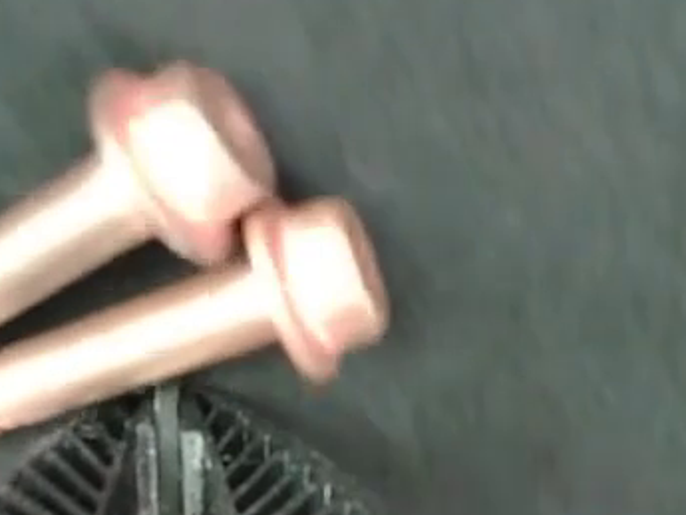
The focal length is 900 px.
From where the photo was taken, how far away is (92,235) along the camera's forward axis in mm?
111

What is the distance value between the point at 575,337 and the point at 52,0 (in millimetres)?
86

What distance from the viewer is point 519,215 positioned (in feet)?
0.415

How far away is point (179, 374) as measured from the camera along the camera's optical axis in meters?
0.132

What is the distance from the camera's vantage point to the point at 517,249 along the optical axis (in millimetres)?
129

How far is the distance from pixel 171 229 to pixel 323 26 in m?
0.031

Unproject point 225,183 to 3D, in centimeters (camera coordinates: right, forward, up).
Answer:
(-1.4, 10.7, 0.9)

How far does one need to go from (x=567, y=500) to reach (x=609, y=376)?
0.025 meters

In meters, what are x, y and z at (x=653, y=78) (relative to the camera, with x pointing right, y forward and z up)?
(0.038, 0.118, 0.022)

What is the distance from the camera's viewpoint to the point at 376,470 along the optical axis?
0.149 metres

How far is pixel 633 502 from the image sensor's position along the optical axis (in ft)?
0.504

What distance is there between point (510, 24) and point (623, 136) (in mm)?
22

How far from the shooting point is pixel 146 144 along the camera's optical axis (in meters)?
0.104

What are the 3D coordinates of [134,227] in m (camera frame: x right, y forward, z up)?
(-0.026, 0.112, 0.004)

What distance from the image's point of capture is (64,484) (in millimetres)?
105

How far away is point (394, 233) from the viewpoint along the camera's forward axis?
12.7 cm

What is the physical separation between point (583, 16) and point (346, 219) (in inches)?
1.47

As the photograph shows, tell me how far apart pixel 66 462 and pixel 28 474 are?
1.0 cm
